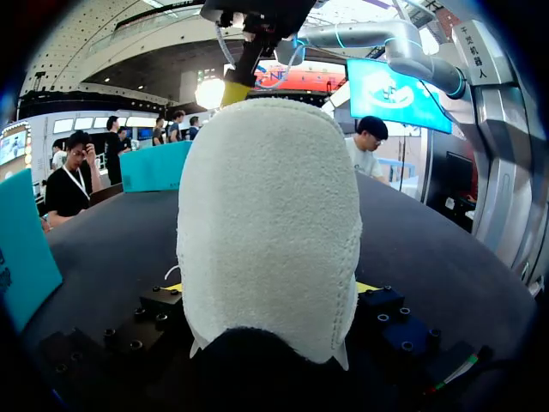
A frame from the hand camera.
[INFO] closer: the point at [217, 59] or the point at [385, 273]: point at [385, 273]
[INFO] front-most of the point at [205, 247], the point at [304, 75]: point at [205, 247]
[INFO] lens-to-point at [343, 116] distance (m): 5.394
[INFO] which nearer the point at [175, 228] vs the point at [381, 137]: point at [175, 228]
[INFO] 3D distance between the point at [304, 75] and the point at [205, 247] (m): 6.547
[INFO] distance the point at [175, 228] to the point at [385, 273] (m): 0.283
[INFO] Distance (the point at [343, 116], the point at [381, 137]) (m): 5.374
